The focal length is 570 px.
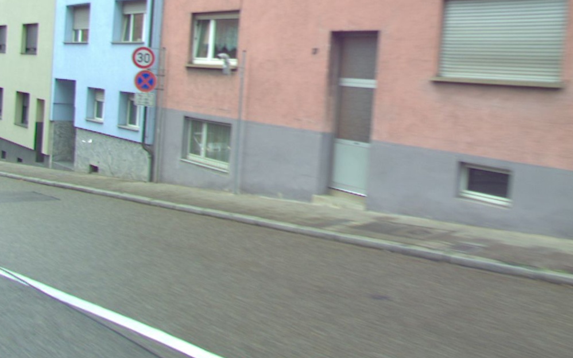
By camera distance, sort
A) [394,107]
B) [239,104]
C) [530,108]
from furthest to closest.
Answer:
[239,104] > [394,107] > [530,108]

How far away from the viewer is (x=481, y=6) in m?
8.64

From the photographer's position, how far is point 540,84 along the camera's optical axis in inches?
307

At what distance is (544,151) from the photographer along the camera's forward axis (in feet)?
25.8

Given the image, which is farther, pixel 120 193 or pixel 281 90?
pixel 120 193

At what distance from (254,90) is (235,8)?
2.08m

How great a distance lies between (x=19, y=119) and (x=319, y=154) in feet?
60.1

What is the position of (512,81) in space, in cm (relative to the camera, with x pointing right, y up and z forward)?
(335, 139, 809)

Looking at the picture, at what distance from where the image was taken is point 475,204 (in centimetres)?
877

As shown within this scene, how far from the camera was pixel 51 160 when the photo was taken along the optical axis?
73.2 ft

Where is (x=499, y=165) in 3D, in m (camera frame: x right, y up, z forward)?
(3.24, 0.19, 8.45)

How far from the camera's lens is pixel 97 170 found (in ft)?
63.1

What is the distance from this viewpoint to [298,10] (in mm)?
11736

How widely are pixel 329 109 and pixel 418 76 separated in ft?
7.75

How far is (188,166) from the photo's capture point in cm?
1515

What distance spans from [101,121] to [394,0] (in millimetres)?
12358

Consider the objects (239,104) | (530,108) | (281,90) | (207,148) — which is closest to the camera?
(530,108)

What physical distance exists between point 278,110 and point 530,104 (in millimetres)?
5787

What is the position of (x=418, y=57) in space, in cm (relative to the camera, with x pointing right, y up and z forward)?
(227, 200, 947)

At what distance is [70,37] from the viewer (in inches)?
838

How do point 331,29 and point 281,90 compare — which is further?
point 281,90

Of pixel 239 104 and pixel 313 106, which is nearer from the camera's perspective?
pixel 313 106

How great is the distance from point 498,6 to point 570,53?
4.77 feet
